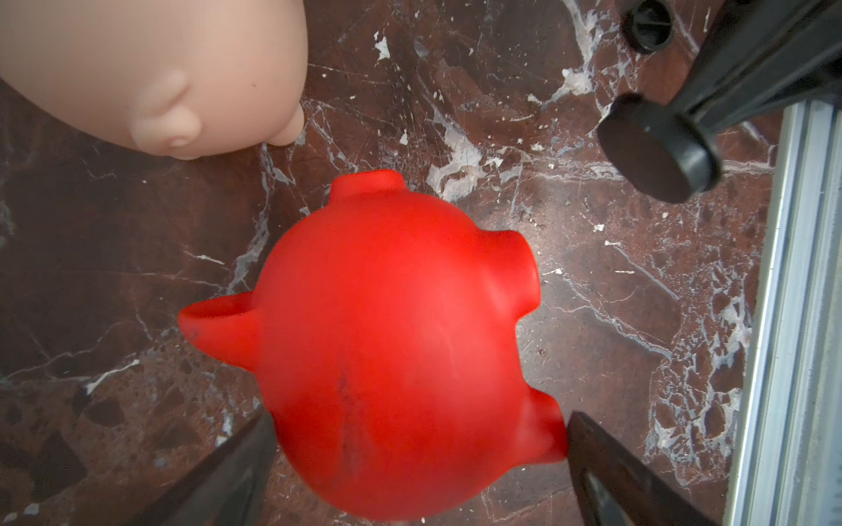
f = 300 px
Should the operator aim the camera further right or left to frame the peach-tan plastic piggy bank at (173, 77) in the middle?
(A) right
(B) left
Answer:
B
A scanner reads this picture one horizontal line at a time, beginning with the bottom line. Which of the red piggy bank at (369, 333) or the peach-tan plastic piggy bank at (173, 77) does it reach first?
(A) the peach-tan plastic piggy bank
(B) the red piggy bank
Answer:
B
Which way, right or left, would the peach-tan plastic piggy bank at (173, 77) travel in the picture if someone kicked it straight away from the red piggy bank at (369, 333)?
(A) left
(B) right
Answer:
A
